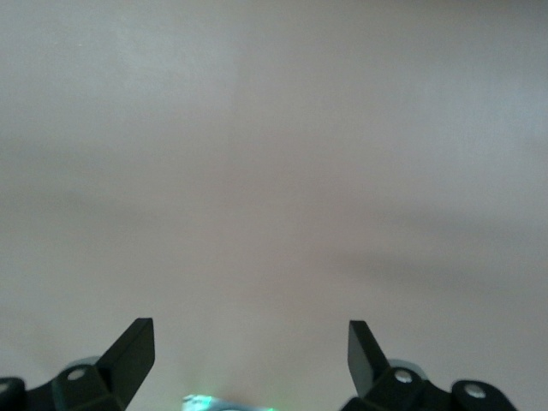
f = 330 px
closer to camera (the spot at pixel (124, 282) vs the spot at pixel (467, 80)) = the spot at pixel (467, 80)
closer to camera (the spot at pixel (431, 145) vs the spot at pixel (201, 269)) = the spot at pixel (431, 145)
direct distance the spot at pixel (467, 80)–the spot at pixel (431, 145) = 10.8 cm
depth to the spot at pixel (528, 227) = 55.4 cm
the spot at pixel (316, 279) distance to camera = 60.4 cm
